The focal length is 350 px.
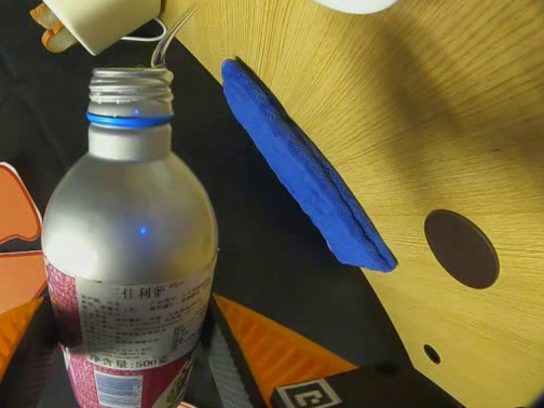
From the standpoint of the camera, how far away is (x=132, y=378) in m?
0.110

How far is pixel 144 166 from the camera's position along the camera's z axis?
94mm

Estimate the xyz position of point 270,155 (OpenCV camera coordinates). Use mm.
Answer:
(-1, -78, 503)

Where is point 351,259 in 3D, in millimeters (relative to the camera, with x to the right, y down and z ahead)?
(123, 92, 501)

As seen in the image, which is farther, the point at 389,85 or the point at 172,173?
the point at 389,85

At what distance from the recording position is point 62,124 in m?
0.461

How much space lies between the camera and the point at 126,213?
0.292ft

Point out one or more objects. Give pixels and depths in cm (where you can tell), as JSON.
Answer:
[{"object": "dark round coaster", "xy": [461, 249]}, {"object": "blue cloth", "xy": [301, 167], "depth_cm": 43.5}]

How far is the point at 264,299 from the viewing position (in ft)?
1.697

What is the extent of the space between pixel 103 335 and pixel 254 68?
0.389m

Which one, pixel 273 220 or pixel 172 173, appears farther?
pixel 273 220

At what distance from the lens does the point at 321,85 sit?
31.5 centimetres

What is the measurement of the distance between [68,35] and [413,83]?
0.510m

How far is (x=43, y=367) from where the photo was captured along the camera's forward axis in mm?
100

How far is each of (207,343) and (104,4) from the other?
1.501 feet

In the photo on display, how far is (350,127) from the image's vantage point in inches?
12.89

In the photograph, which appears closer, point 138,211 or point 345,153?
point 138,211

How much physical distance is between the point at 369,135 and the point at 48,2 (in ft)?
1.375
